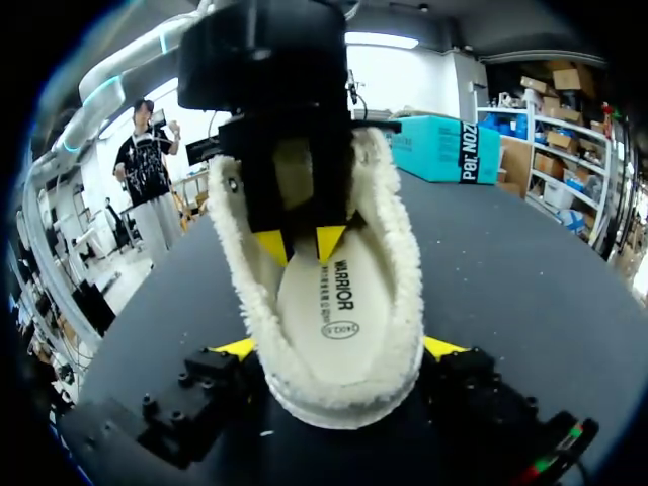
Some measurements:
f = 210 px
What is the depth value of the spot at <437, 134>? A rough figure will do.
Somewhere near 34 cm.
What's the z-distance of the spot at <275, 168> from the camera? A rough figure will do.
About 12 cm from the camera.
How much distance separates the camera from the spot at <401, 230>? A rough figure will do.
Maybe 9 cm.
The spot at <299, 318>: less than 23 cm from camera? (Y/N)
Y
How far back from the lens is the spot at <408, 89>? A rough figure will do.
Estimated at 257 cm.
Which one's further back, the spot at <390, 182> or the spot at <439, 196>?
The farther one is the spot at <439, 196>.
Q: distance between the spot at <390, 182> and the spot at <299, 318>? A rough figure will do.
Just about 8 cm.
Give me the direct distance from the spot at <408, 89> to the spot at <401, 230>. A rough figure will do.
Roughly 393 cm in a straight line.
